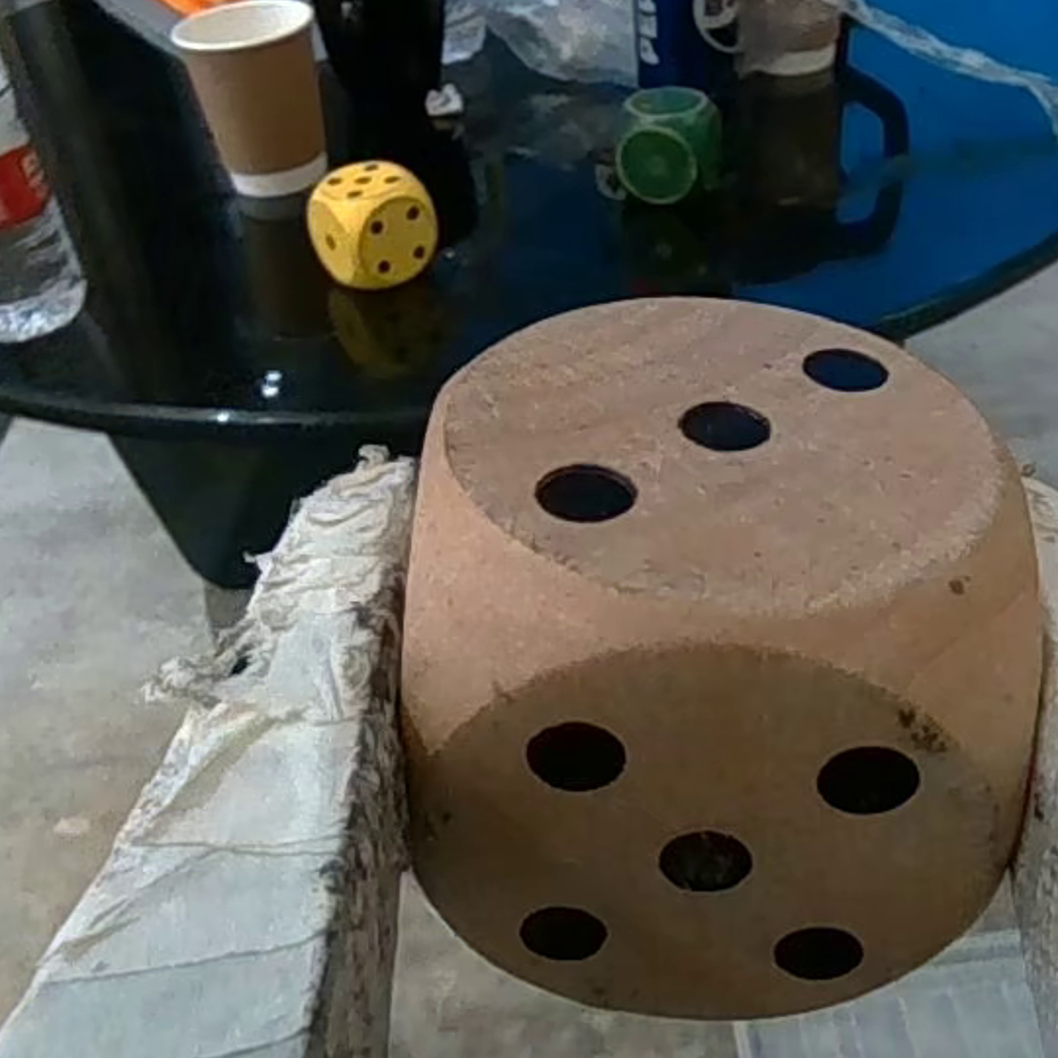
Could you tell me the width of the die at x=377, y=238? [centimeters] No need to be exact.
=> 6
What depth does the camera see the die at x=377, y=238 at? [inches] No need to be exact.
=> 25
